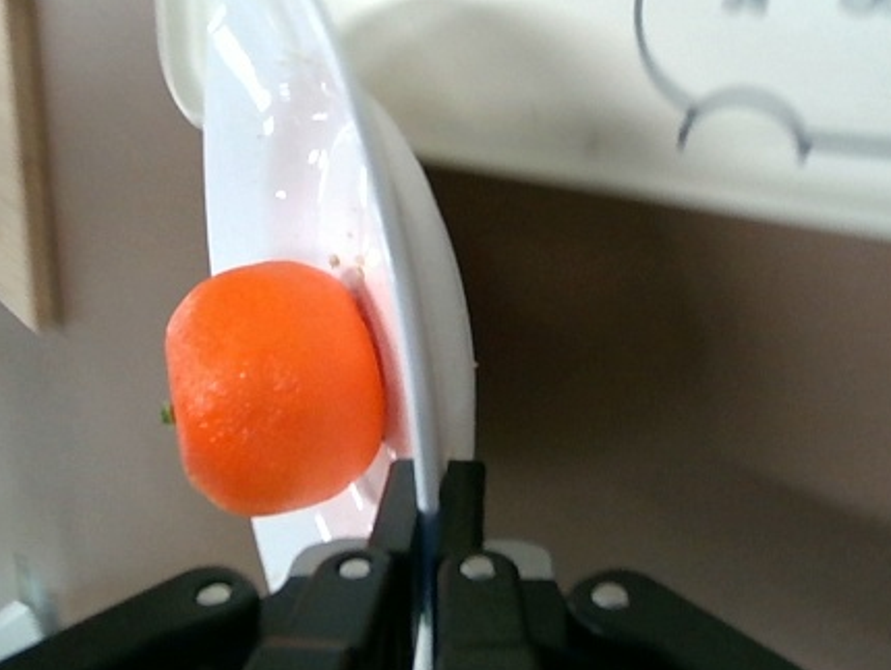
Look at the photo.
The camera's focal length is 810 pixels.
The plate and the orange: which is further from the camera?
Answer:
Depth comparison of the plate and the orange: the farther is the orange.
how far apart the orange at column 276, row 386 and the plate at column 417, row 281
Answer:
The actual distance between the orange and the plate is close to 5.7 cm.
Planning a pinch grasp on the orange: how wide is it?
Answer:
The estimated width of the orange is 5.2 cm.
